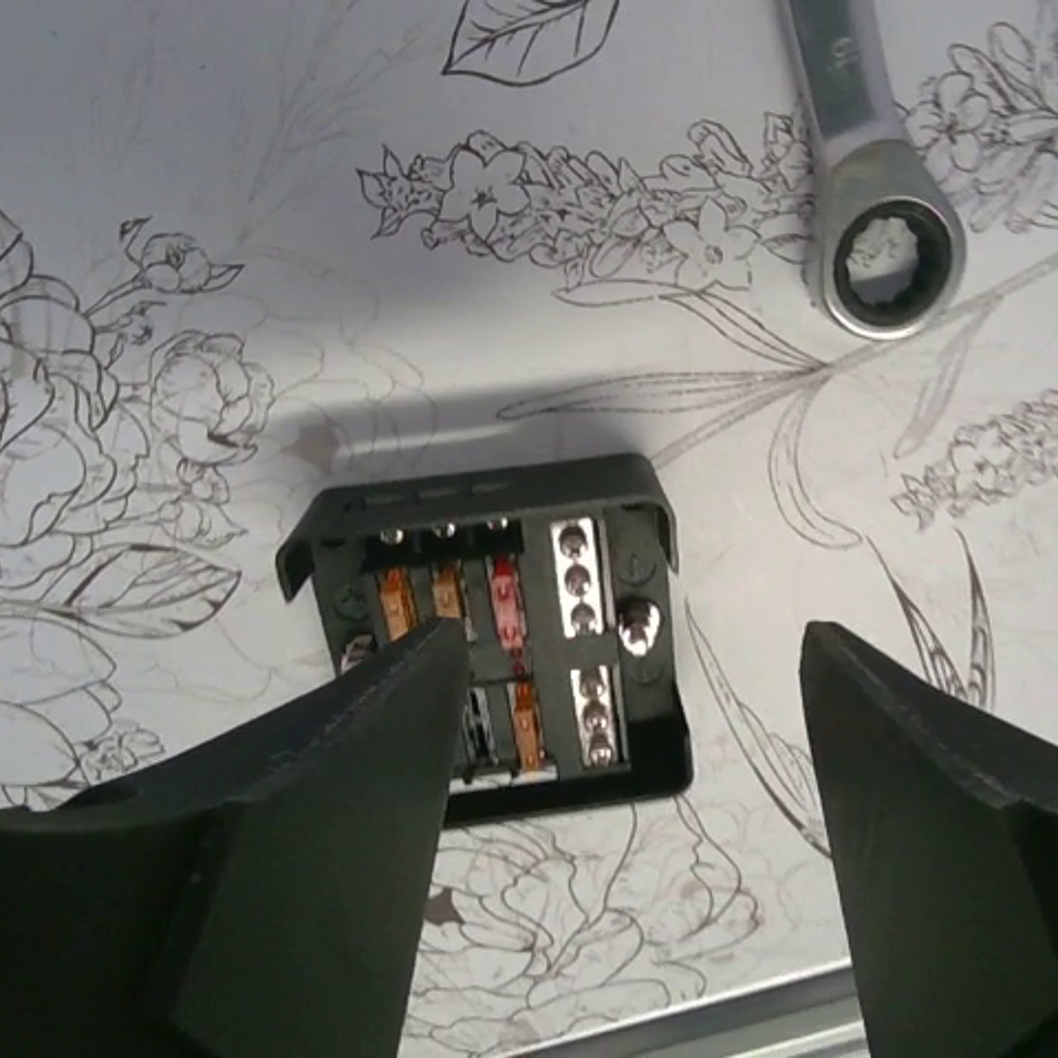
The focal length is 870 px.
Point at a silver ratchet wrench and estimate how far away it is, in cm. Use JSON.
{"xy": [889, 236], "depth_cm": 20.7}
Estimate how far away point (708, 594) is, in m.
0.24
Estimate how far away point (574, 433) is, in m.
0.22
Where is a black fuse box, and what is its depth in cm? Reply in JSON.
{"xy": [552, 556], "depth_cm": 20.0}
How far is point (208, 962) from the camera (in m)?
0.07
